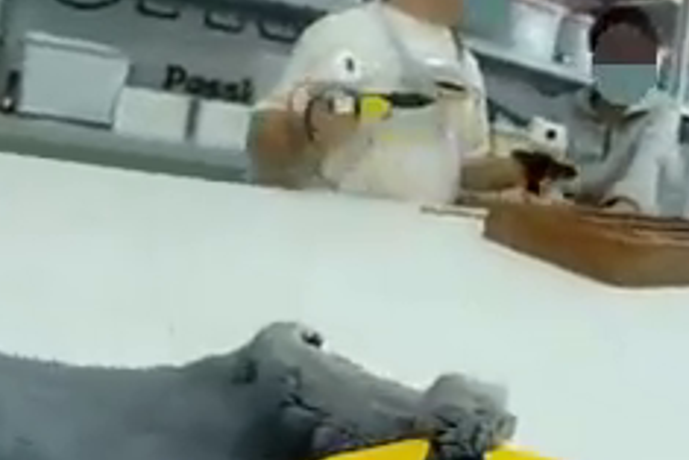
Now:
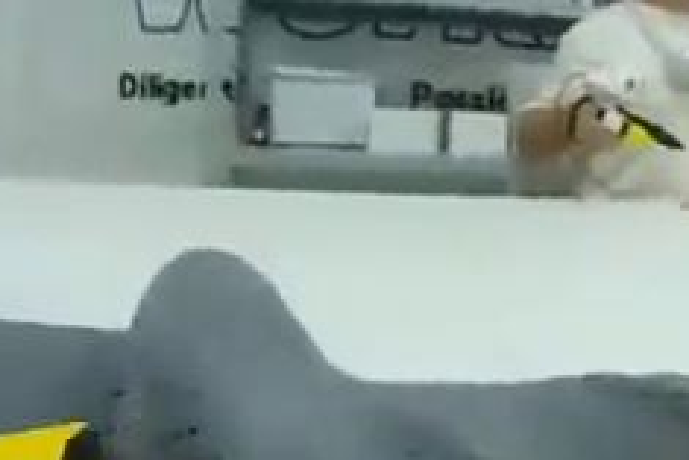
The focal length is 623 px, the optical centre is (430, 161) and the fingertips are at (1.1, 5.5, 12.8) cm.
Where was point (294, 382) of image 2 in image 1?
out of view
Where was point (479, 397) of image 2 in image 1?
[69, 374]
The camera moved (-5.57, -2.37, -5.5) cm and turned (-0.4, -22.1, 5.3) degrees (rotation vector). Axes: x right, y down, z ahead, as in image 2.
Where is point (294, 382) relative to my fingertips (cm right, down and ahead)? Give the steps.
In image 1: out of view, so can't triangulate
Depth by eye ≈ 24.4 cm
Right of the camera ≈ -5.7 cm
Down from the camera ≈ 9.2 cm
Offset = (right, down, depth) − fingertips = (-5.7, 9.2, 24.4) − (1.1, 5.5, 12.8) = (-6.8, 3.7, 11.6) cm
Is that point where the fingertips would close? no
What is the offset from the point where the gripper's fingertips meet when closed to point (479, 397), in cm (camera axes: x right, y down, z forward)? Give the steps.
In image 1: (69, 374)
Lens distortion: too large to triangulate
Depth by eye ≈ 29.1 cm
Right of the camera ≈ 2.4 cm
Down from the camera ≈ 11.6 cm
Offset = (right, down, depth) − fingertips = (2.4, 11.6, 29.1) − (1.1, 5.5, 12.8) = (1.3, 6.1, 16.3) cm
Is that point where the fingertips would close? no
